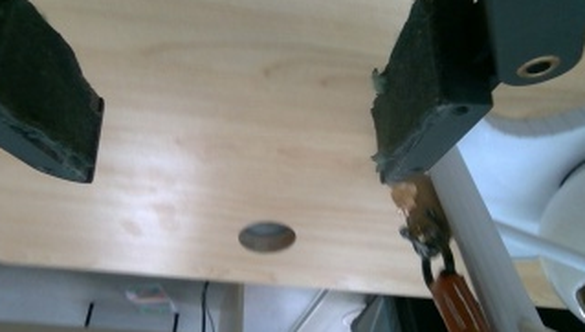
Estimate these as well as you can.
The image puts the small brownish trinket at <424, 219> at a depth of 214 millimetres.
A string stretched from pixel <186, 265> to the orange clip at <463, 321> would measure 268 millimetres.
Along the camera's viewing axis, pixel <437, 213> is 214 millimetres out.
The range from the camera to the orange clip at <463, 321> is 169 millimetres.
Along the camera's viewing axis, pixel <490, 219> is 196 millimetres out.
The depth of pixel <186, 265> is 371 millimetres.
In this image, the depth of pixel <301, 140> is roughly 261 millimetres.
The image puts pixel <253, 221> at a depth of 326 millimetres.
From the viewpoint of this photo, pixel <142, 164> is 269 millimetres away.
